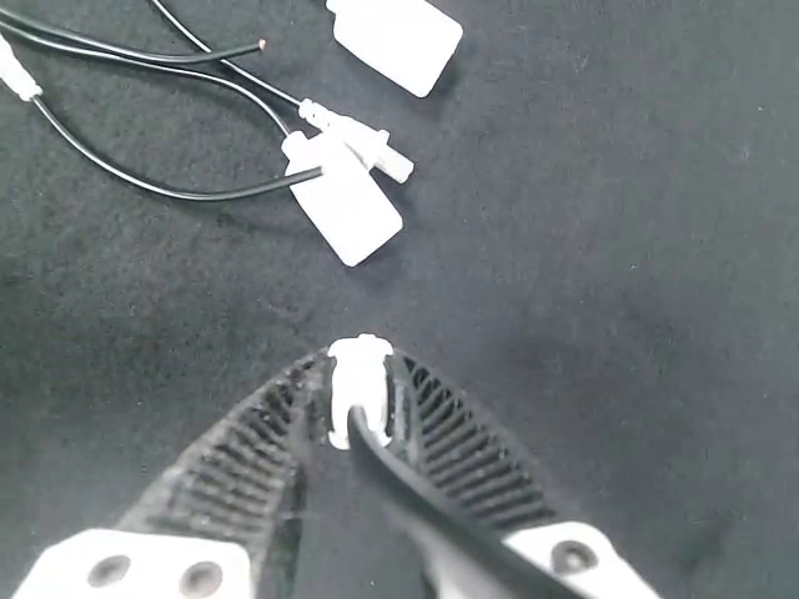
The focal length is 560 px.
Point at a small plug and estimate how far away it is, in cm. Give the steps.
Pixel: (361, 381)
Endpoints: (332, 392), (388, 391)
Size in the image = sqrt((388 - 332)^2 + (392 - 391)^2) = 56 px
Real size: about 1.2 cm
Distance from the camera = focal length * real size / size in the image = 560 * 1.2 / 56 = 12.0 cm
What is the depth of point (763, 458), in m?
0.288
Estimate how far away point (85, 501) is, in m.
0.219
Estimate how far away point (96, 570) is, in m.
0.072
